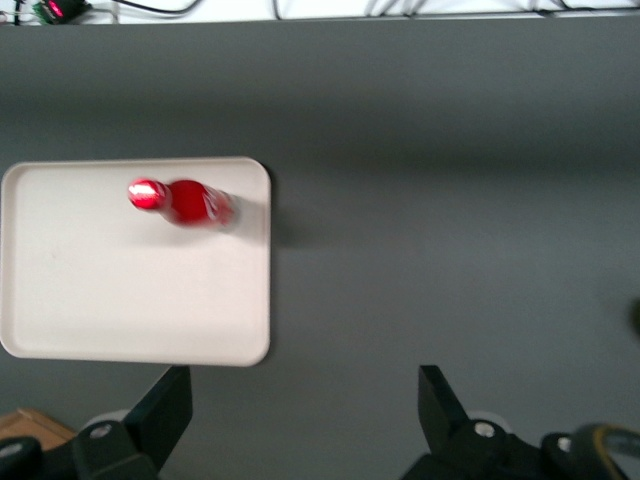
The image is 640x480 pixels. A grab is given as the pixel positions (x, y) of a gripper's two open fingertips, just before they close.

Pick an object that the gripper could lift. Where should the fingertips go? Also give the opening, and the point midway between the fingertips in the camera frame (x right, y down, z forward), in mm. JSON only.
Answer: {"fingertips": [[158, 160], [178, 235]], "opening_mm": 74, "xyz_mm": [-147, -40, 361]}

